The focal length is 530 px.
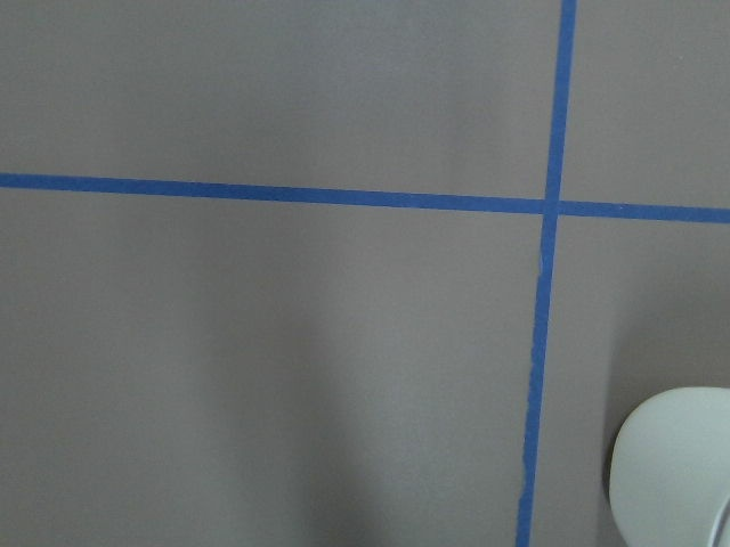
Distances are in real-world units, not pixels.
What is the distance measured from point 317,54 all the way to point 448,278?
175 millimetres

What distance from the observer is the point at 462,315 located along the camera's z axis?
365mm

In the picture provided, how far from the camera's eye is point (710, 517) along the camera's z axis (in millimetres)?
254

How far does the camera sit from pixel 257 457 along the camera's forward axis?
376mm

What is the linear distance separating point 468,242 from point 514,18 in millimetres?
150

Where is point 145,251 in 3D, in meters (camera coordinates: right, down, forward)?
(-0.152, -0.014, 0.364)

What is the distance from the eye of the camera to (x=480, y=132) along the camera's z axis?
13.95 inches

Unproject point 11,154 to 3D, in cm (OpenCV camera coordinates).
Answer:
(-24.2, -8.0, 35.9)

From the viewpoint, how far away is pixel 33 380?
37.3 centimetres

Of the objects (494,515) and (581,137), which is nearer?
(581,137)

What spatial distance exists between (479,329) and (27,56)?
35.9 centimetres

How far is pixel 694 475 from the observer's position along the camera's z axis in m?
0.276

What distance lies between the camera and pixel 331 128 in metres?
0.355

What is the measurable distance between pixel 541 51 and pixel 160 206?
276 millimetres

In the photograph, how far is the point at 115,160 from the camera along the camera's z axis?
0.359 meters

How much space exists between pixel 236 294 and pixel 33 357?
15.2 cm

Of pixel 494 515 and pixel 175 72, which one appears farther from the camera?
pixel 494 515

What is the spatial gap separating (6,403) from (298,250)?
23.7 centimetres

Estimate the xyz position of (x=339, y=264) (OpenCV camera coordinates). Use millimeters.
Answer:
(-19, -5, 363)

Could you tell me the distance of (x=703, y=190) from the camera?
35.6cm
